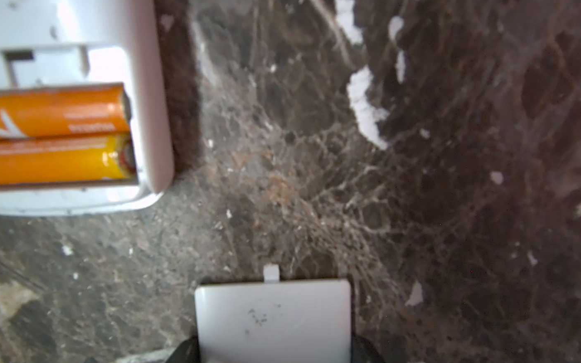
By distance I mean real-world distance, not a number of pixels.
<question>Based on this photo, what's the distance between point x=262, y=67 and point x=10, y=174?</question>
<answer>66 mm</answer>
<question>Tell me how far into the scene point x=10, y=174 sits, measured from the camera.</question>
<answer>62 mm</answer>
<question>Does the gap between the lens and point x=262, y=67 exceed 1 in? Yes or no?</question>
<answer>yes</answer>
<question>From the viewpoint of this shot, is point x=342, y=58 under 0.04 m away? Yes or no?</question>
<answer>no</answer>
